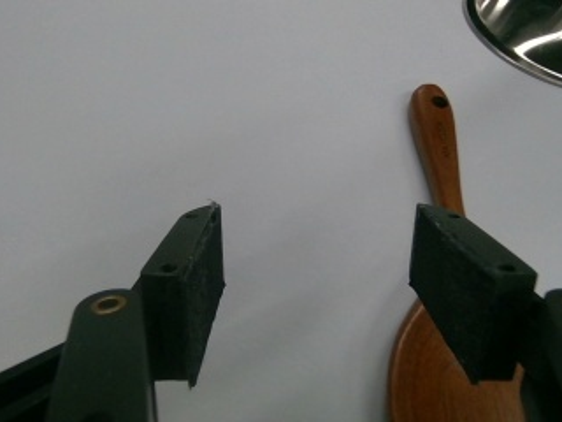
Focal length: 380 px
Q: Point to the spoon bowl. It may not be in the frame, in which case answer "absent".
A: [431, 373]
